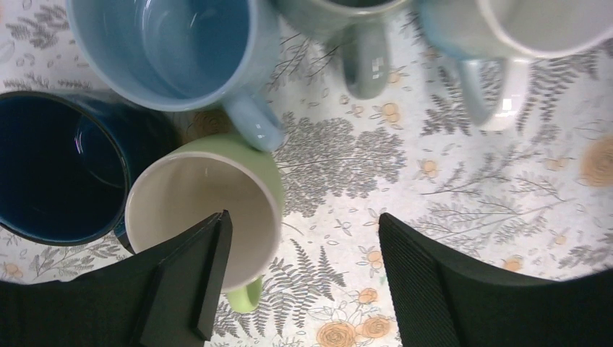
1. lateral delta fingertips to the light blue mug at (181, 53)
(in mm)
left by 91 millimeters
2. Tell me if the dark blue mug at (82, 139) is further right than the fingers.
no
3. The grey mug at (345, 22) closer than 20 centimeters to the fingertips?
yes
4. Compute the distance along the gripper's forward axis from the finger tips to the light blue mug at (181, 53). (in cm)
13.4 centimeters
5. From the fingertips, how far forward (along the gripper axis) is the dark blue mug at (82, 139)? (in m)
0.094 meters
